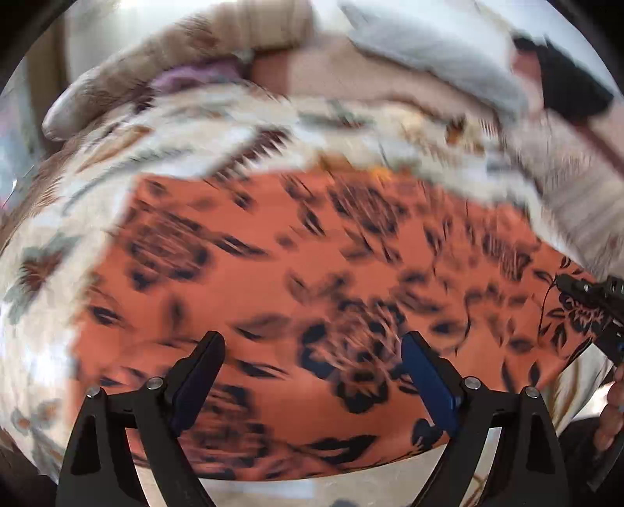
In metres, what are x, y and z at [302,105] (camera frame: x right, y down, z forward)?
(-0.017, -0.333, 0.412)

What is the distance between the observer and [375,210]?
0.208 metres

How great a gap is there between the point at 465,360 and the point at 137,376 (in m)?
0.200

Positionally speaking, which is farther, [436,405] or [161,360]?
[161,360]

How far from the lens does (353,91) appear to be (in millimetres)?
453

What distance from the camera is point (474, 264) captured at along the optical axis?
0.184 m

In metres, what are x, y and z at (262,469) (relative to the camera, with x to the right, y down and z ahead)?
(-0.024, 0.098, 0.084)

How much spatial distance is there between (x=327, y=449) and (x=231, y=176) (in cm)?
26.8

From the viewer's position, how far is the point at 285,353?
0.400 ft

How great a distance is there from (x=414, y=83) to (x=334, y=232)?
553 millimetres

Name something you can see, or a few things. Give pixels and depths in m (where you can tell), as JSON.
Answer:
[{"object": "orange floral garment", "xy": [296, 281], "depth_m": 0.151}, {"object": "striped bolster", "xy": [164, 66]}, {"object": "grey pillow", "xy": [429, 51]}]

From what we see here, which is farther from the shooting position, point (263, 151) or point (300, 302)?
point (263, 151)

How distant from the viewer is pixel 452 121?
44.2 centimetres

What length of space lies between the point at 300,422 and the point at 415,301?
10.5 cm

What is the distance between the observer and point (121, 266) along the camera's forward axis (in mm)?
136

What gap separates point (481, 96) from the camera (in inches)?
15.84

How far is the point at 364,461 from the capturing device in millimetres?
90

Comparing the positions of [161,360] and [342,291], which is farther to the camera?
[342,291]
